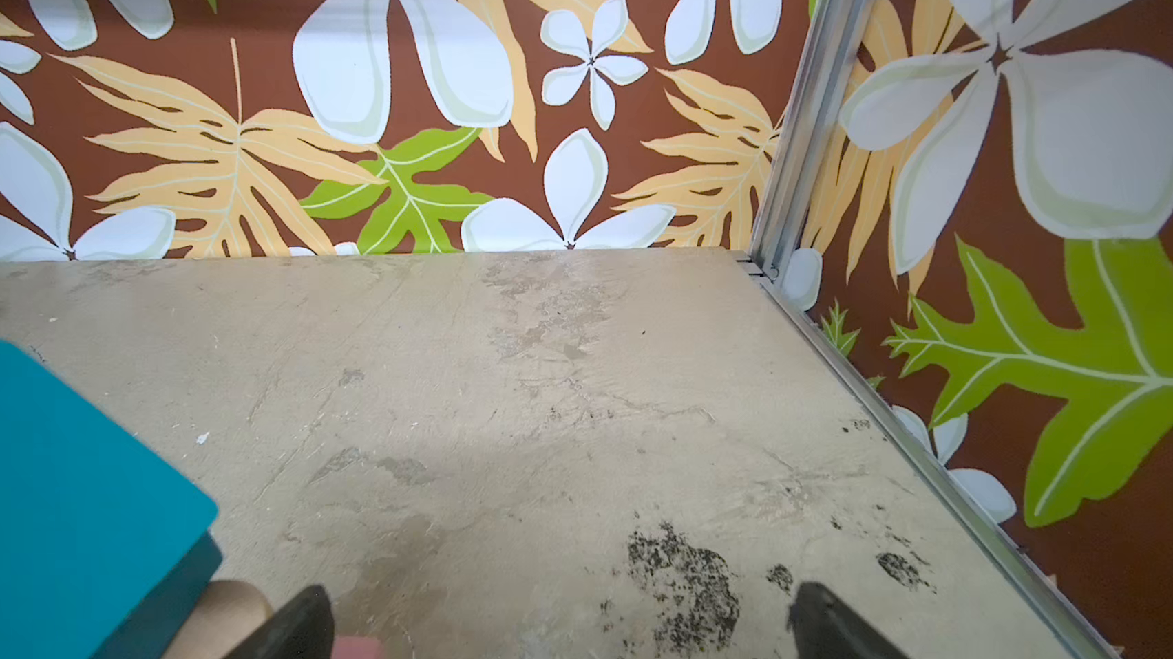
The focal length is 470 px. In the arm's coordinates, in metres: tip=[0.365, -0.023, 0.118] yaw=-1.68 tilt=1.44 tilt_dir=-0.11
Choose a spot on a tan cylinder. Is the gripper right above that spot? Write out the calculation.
Tan cylinder: at (223, 616)
Spot straight below the gripper: below the picture
Offset right in the picture ≈ -0.070 m
Offset up in the picture ≈ 0.001 m
Picture right, in the arm's axes = (cos(yaw), sin(yaw)) = (cos(-1.68), sin(-1.68)) = (-0.109, -0.994)
Picture up, in the arm's axes = (-sin(yaw), cos(yaw)) = (0.994, -0.109)
Move = offset right × picture right + offset up × picture up = -0.070 × (-0.109, -0.994) + 0.001 × (0.994, -0.109) = (0.009, 0.069) m
Target = tip + move = (0.365, -0.023) + (0.009, 0.069) = (0.374, 0.046) m
Distance to move = √(0.009² + 0.069²) = 0.070 m
Lined up (within 0.02 m)? 0.070 ≥ 0.02, so no
